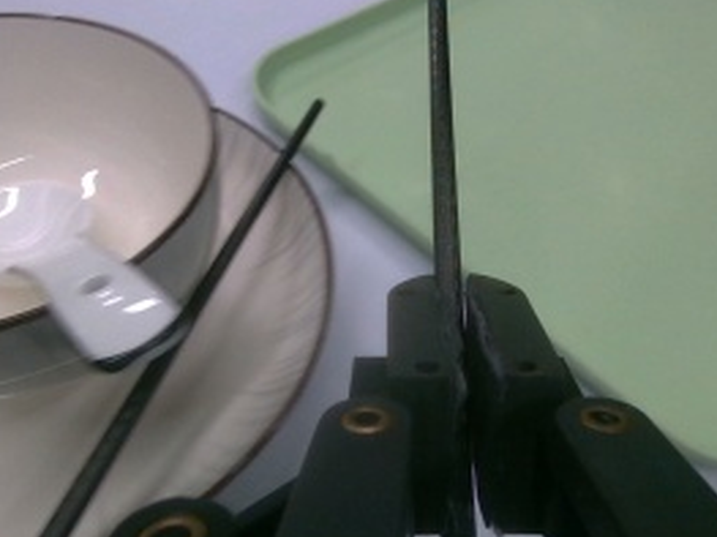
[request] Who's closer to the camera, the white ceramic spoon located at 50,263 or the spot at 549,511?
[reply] the spot at 549,511
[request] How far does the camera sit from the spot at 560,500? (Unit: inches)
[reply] roughly 2.8 in
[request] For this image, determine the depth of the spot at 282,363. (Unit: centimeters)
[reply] roughly 17.7 cm
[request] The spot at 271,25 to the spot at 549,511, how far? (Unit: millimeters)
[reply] roughly 296 mm
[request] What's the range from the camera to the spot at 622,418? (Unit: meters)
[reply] roughly 0.069 m
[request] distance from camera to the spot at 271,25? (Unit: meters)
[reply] roughly 0.315 m
